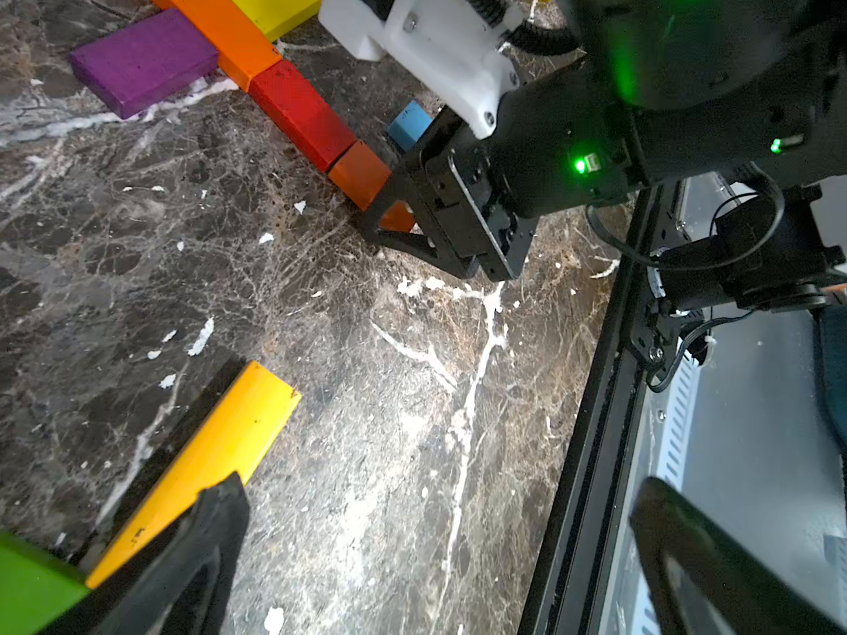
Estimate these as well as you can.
Input: What does the purple block measure lengthwise? No need to be exact. Tell me briefly.
Output: About 6 centimetres, I think.
Input: What is the distance between the camera and the purple block? No need to be exact. Tell me briefly.
Output: About 20 centimetres from the camera.
Input: What distance separates the yellow bar located at (228, 447) from the camera? No need to be exact. Tell me briefly.
Output: Estimated at 17 centimetres.
